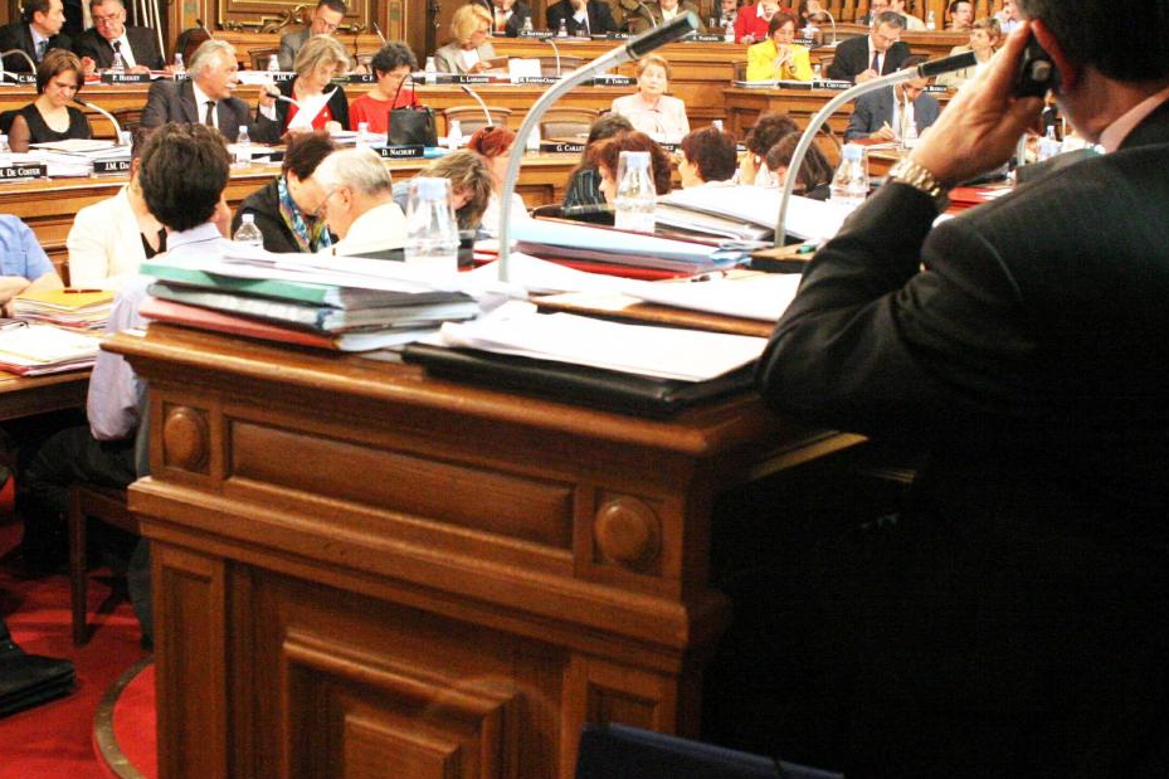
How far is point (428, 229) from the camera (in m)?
2.213
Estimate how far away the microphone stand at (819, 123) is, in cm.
214.1
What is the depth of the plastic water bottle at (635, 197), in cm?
255.5
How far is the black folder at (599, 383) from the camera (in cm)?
162.4
